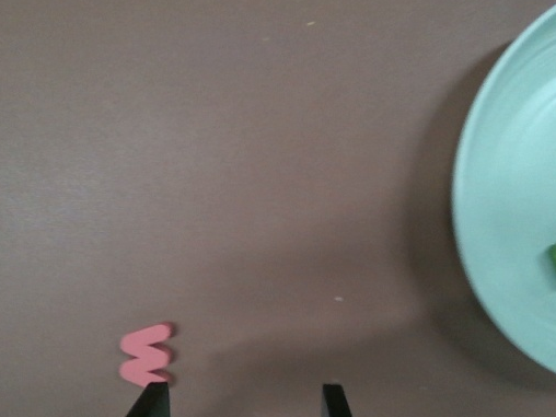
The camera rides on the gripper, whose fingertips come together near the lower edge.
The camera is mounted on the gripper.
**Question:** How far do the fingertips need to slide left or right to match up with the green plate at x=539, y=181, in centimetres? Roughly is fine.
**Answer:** Looks like 15 centimetres to the right.

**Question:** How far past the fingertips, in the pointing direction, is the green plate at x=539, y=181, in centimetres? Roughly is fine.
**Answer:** 6 centimetres forward.

